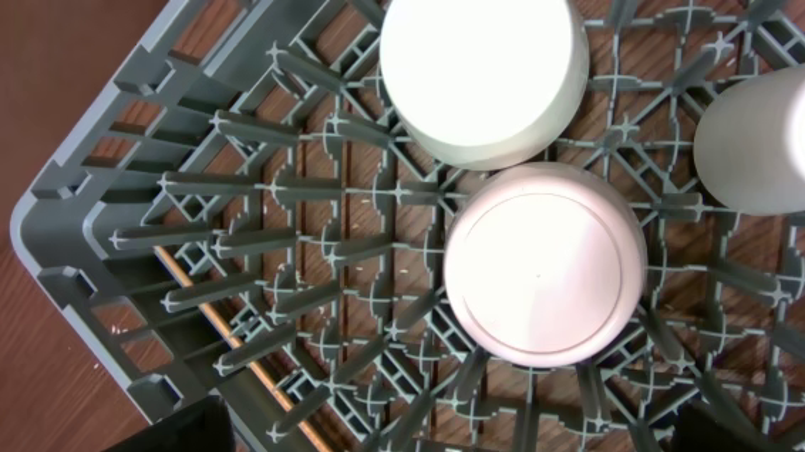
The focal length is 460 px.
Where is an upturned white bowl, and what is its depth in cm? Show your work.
Pixel: (484, 71)
Opposite edges: (384, 85), (585, 85)
Size in pixels = 585 - 384 = 201 px
Physical size ≈ 10.7 cm
Depth = focal length * physical size / size in pixels = 460 * 10.7 / 201 = 24.5 cm
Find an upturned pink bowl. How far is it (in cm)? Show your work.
Pixel: (542, 263)
Opposite edges: (455, 220), (633, 309)
Size in pixels = sqrt((633 - 455)^2 + (309 - 220)^2) = 199 px
Physical size ≈ 9.9 cm
Depth = focal length * physical size / size in pixels = 460 * 9.9 / 199 = 22.9 cm
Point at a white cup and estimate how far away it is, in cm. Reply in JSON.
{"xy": [804, 128], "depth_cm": 18.0}
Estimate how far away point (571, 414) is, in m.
0.32
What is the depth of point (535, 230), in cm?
22.9
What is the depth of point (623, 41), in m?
0.29
